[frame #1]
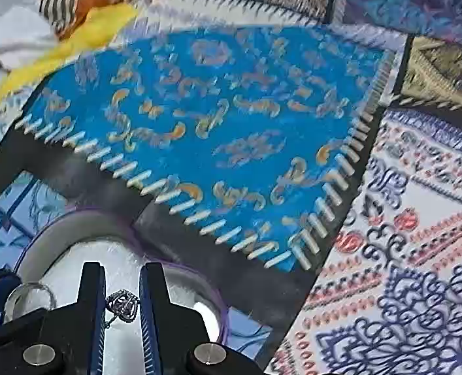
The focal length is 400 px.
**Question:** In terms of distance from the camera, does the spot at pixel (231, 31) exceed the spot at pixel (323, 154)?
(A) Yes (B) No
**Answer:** (A)

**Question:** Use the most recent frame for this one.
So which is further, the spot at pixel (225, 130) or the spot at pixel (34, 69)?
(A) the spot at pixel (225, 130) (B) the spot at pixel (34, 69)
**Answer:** (B)

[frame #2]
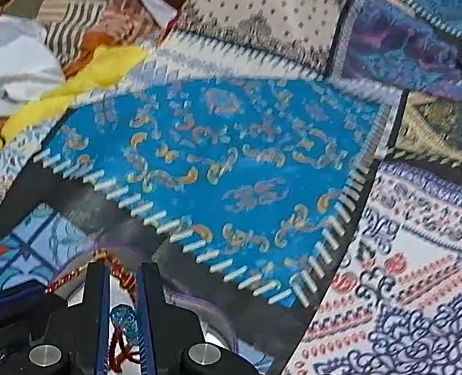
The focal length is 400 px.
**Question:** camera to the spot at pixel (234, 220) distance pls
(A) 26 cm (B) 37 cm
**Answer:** (A)

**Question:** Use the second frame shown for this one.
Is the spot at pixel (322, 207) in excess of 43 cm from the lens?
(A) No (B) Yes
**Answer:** (A)

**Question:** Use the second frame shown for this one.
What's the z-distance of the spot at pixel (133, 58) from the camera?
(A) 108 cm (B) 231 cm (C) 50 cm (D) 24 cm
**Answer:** (C)

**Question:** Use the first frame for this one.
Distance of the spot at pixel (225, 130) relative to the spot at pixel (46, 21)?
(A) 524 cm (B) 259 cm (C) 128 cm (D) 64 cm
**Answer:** (D)

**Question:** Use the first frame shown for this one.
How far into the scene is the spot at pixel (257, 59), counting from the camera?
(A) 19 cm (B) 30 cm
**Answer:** (B)

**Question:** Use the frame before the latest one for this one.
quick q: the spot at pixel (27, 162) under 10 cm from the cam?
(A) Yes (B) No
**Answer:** (B)

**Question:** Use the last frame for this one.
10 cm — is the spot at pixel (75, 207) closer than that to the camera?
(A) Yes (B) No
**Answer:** (B)

